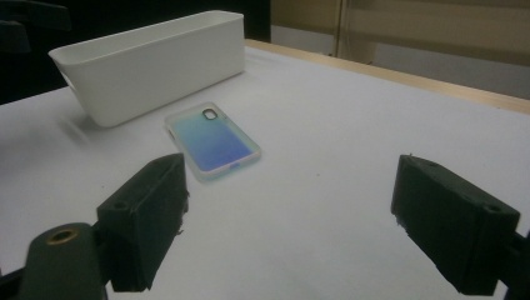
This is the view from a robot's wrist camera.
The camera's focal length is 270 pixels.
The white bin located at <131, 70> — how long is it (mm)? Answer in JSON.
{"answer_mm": 258}
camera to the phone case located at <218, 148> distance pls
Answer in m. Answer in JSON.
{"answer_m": 0.320}
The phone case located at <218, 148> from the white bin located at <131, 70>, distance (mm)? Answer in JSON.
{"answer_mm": 155}
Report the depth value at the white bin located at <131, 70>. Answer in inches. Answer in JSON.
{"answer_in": 13.7}
